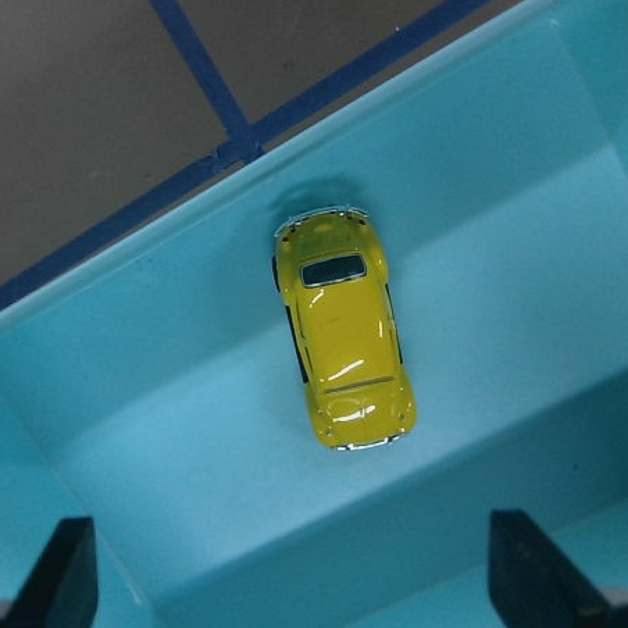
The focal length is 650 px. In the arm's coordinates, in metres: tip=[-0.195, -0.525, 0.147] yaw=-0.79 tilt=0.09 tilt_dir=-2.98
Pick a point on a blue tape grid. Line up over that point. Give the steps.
Blue tape grid: pixel (245, 142)
Where the gripper would land: (281, 362)
Gap right in the image: about -0.015 m
Gap up in the image: about 0.101 m
Image right, in the arm's axes = (cos(yaw), sin(yaw)) = (cos(-0.79), sin(-0.79)) = (0.704, -0.710)
Image up, in the arm's axes = (-sin(yaw), cos(yaw)) = (0.710, 0.704)
Move = gap right * image right + gap up * image up = -0.015 * (0.704, -0.710) + 0.101 * (0.710, 0.704) = (0.061, 0.082) m
New position = tip + move = (-0.195, -0.525) + (0.061, 0.082) = (-0.134, -0.443) m
Length of the move = sqrt(0.061^2 + 0.082^2) = 0.102 m
Lined up before moving (within 0.02 m)? 0.102 >= 0.02, so no
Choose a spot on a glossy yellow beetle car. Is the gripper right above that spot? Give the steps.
Glossy yellow beetle car: pixel (328, 263)
Where the gripper would land: (281, 362)
Gap right in the image: about 0.019 m
Gap up in the image: about 0.052 m
Image right, in the arm's axes = (cos(yaw), sin(yaw)) = (cos(-0.79), sin(-0.79)) = (0.704, -0.710)
Image up, in the arm's axes = (-sin(yaw), cos(yaw)) = (0.710, 0.704)
Move = gap right * image right + gap up * image up = 0.019 * (0.704, -0.710) + 0.052 * (0.710, 0.704) = (0.050, 0.023) m
New position = tip + move = (-0.195, -0.525) + (0.050, 0.023) = (-0.145, -0.502) m
Length of the move = sqrt(0.050^2 + 0.023^2) = 0.055 m
Lined up (within 0.02 m)? 0.055 >= 0.02, so no
